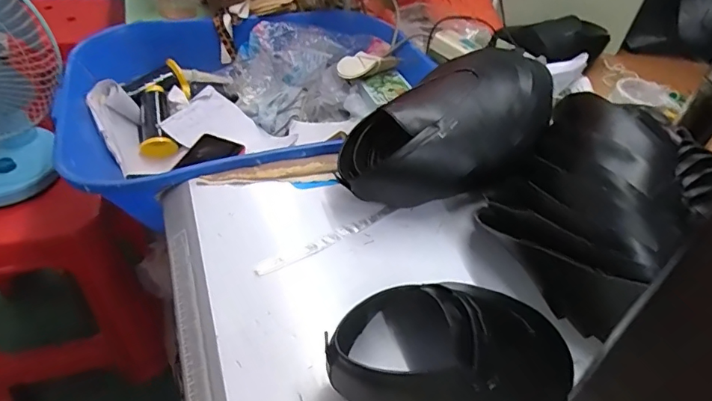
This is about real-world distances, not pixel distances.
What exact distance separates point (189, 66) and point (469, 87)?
2.185ft

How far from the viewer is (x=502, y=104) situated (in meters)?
0.615

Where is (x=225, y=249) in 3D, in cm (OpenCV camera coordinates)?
(-14.9, 5.6, 56.4)

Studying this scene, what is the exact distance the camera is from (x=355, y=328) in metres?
0.488

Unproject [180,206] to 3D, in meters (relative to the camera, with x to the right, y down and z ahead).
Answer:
(-0.216, 0.007, 0.607)

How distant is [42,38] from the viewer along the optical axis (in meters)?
0.772

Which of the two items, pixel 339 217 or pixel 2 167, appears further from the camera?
pixel 2 167

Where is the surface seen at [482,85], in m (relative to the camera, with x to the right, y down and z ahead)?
(0.156, -0.143, 0.613)

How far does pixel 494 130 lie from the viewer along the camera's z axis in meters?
0.609

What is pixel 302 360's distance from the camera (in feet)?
1.534

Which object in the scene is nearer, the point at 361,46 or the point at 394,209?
the point at 394,209

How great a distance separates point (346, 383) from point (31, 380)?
3.359 ft

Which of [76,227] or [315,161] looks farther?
[76,227]

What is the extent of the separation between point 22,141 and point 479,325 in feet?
3.069

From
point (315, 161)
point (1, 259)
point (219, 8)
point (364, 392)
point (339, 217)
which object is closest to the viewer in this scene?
point (364, 392)

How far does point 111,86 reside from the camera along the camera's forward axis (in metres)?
0.841

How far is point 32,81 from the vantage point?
0.820 metres

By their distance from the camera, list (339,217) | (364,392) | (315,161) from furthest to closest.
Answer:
1. (315,161)
2. (339,217)
3. (364,392)

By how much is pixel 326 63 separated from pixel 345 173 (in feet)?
1.691

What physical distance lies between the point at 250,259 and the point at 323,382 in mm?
169

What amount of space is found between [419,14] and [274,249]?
2.492ft

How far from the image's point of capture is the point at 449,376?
40.0 cm

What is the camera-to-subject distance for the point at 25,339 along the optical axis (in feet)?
4.217
